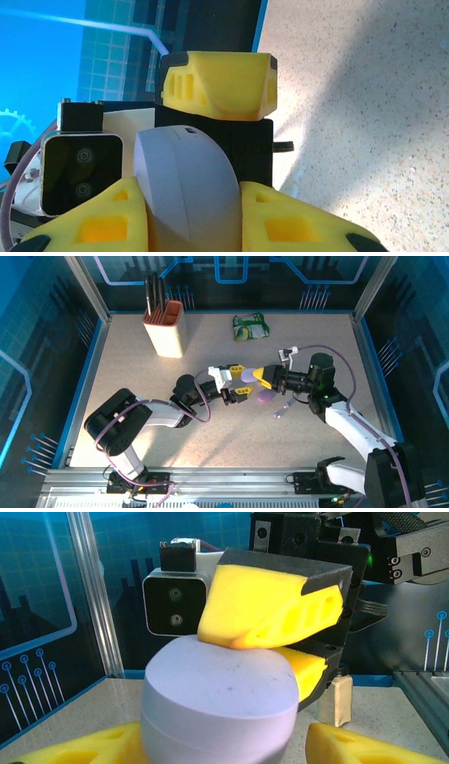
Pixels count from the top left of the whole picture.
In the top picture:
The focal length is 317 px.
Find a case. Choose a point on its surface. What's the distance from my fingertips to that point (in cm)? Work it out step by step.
Where the fingertips would meet: at (197, 199), depth ≈ 9.3 cm
Case: at (187, 201), depth ≈ 7.6 cm
Ahead = object depth - fingertip depth = 7.6 - 9.3 = -1.7 cm
Right of the fingertips ≈ -0.3 cm
Down from the fingertips ≈ -0.6 cm
Straight-line distance = √(ahead² + right² + down²) = √((-1.7)² + (-0.3)² + (-0.6)²) = 1.8 cm
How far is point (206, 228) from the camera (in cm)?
7.6
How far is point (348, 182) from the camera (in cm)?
37.8
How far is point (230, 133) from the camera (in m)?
0.177
